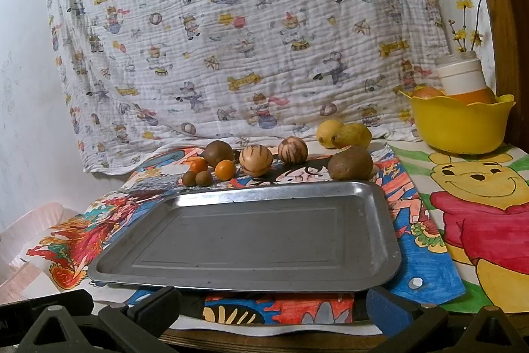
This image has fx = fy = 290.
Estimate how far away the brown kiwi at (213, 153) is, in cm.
55.0
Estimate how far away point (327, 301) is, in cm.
19.5
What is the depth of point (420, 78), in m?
0.48
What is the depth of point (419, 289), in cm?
17.4
